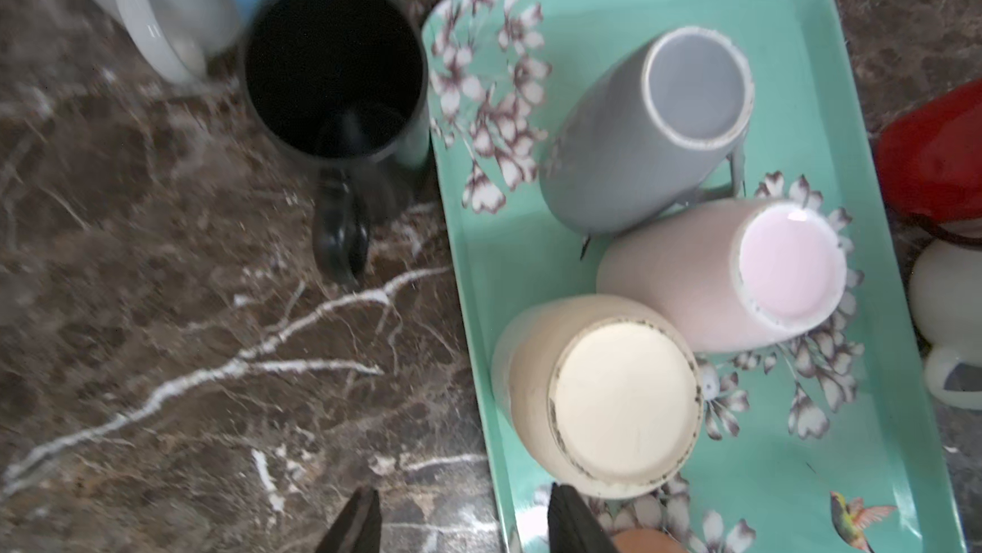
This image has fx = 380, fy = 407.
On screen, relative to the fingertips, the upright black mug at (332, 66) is higher.
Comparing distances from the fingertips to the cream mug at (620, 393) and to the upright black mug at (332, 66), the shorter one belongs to the cream mug.
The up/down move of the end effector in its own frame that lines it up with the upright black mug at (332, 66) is 98 mm up.
